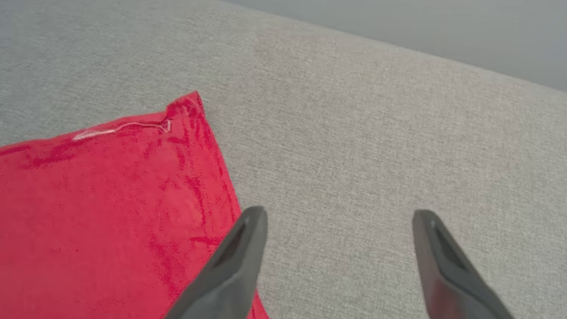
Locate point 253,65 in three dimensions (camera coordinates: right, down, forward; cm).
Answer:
(-2.5, -8.2, 33.3)

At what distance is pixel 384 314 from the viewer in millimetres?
214

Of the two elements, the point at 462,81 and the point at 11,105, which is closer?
the point at 11,105

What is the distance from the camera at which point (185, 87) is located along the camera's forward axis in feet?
1.019

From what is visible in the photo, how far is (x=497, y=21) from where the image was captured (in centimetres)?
49.7

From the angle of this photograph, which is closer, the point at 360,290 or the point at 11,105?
the point at 360,290

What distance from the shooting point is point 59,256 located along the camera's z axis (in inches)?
8.93

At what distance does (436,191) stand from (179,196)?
18.2 centimetres

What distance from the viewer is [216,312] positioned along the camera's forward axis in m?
0.073

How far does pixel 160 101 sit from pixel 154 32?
88 mm

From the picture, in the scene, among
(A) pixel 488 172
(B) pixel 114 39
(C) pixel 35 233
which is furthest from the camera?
(B) pixel 114 39

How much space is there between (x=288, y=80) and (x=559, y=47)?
0.431 metres

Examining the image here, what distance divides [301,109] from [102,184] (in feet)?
0.499

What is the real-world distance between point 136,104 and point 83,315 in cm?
15.4

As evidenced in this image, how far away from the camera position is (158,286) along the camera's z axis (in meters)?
0.216

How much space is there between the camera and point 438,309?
3.09 inches

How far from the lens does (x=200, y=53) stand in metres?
0.337

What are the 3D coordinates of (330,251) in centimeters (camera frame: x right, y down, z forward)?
(3.0, 5.9, 23.4)

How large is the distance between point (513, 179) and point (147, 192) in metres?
0.272

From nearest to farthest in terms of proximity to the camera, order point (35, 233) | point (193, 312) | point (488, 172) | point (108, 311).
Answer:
1. point (193, 312)
2. point (108, 311)
3. point (35, 233)
4. point (488, 172)

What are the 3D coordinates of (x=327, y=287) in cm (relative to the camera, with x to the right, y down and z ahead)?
(2.7, 7.9, 22.2)

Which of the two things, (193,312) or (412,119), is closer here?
(193,312)

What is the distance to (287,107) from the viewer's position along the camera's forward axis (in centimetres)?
30.4
